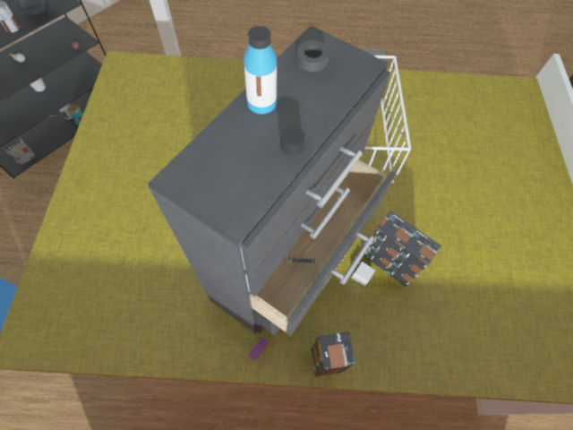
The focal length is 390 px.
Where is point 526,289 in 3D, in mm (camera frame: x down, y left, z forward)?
(217, -697, 1132)

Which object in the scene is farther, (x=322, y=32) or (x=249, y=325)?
(x=249, y=325)

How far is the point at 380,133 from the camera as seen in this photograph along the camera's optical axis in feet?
4.532

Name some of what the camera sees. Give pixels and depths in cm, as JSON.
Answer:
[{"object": "box", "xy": [332, 354], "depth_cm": 84.3}, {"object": "block", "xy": [258, 349], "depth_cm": 100.5}, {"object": "cube", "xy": [363, 274], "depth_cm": 109.2}]

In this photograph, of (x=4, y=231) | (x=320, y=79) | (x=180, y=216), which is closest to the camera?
(x=180, y=216)

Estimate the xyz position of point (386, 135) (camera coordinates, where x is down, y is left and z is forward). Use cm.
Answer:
(-27.7, -34.9, 136.6)

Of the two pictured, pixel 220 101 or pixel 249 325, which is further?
pixel 220 101

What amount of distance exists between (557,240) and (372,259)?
0.592m

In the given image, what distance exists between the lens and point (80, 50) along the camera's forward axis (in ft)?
7.101

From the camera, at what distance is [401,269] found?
1065 mm

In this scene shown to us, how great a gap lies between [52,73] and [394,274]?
239.2cm

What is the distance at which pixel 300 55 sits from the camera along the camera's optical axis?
2.137 feet

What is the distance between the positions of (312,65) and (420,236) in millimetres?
540

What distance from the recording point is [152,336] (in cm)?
104.1

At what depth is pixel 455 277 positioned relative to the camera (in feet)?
3.750

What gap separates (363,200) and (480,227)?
1.627 ft

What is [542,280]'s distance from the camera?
3.760 feet

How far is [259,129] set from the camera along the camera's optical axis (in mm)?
601
